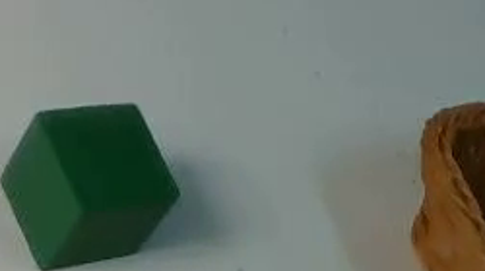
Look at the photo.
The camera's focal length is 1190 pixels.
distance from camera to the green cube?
~48.9 cm
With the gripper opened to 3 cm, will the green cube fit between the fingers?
no
